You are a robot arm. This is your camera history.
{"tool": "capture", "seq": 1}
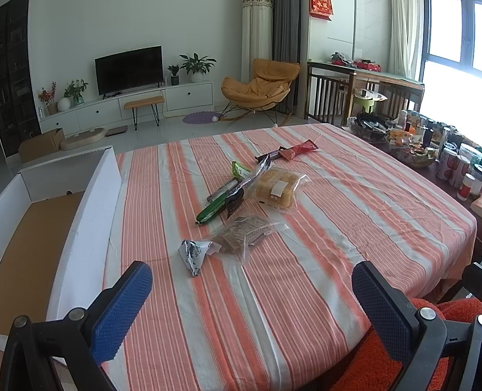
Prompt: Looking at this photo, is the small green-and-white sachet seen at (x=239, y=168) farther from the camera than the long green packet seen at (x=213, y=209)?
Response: yes

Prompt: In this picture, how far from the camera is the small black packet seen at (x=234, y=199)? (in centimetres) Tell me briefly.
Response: Depth: 46.7 cm.

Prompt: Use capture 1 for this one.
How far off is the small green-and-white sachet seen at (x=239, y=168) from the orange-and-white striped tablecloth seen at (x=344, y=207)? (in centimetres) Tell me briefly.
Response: That's roughly 25.1 cm.

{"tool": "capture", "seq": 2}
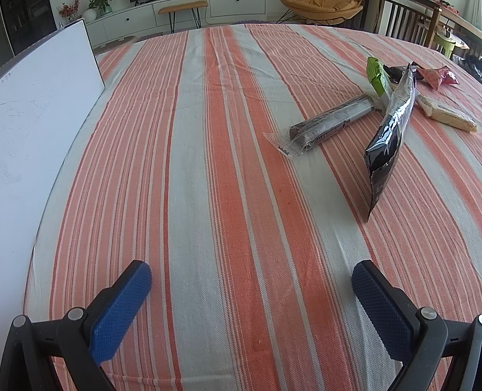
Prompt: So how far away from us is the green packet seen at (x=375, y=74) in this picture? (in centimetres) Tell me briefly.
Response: It's 16.7 cm away.

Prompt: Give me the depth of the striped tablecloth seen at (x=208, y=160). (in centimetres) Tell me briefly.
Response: The striped tablecloth seen at (x=208, y=160) sits about 16.3 cm away.

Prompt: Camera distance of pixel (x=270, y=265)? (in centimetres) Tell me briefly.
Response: Approximately 11.8 cm.

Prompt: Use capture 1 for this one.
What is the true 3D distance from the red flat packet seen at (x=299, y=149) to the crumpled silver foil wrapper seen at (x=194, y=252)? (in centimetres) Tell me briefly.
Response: Approximately 45.3 cm.

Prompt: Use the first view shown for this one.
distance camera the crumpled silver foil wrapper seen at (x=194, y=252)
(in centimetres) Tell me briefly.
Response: It's about 34.9 cm away.

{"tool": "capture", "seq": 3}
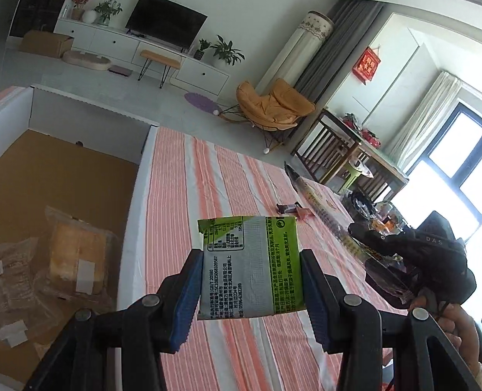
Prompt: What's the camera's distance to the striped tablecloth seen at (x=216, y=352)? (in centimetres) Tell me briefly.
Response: Looks like 27.4 cm.

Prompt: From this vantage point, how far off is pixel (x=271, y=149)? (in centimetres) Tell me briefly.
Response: I'd say 256.9 cm.

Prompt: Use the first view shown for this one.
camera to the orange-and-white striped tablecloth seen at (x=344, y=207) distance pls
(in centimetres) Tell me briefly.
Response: Looks like 47.3 cm.

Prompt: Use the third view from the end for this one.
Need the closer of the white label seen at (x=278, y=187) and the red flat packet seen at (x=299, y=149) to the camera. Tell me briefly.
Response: Going with the white label.

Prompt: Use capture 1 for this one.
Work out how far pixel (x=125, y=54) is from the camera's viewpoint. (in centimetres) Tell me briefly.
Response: 231.8 cm, roughly.

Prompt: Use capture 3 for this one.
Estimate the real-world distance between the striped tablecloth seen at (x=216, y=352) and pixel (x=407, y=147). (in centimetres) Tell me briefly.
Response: 363.1 cm or so.

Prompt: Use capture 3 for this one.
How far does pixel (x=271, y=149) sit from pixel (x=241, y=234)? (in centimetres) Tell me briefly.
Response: The distance is about 253.4 cm.

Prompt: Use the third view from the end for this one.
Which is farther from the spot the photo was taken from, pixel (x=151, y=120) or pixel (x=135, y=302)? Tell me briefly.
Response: The more distant is pixel (x=151, y=120).

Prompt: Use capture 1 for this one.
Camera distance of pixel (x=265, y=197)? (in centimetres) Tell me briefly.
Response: The depth is 46.2 cm.

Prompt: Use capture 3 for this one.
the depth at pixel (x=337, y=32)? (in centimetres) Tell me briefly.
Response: The depth is 227.2 cm.

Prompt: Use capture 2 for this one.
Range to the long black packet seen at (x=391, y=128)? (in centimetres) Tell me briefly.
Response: Its depth is about 12.6 cm.

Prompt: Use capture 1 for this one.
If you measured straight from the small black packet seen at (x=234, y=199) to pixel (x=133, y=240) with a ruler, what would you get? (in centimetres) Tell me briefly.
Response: My estimate is 20.9 cm.

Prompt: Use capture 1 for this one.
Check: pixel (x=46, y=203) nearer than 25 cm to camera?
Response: no

